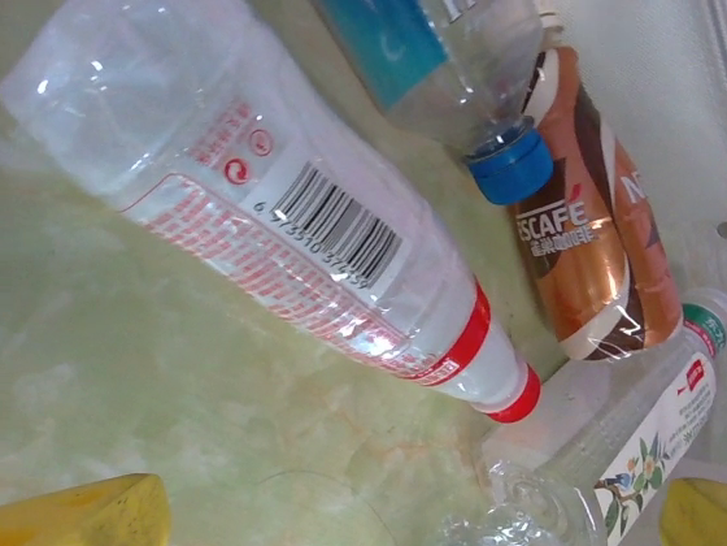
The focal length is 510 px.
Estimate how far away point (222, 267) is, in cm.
13.0
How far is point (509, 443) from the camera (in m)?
0.23
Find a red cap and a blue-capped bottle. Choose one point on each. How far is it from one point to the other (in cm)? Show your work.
Red cap: at (525, 403), depth: about 21.9 cm
Blue-capped bottle: at (443, 65), depth: about 16.5 cm
Gap across the image: about 12.6 cm
Depth gap = 21.9 - 16.5 = 5.4 cm
Straight-line distance = sqrt(gap across the image^2 + depth gap^2) = sqrt(12.6^2 + 5.4^2) = 13.7 cm
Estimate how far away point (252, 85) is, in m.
0.11
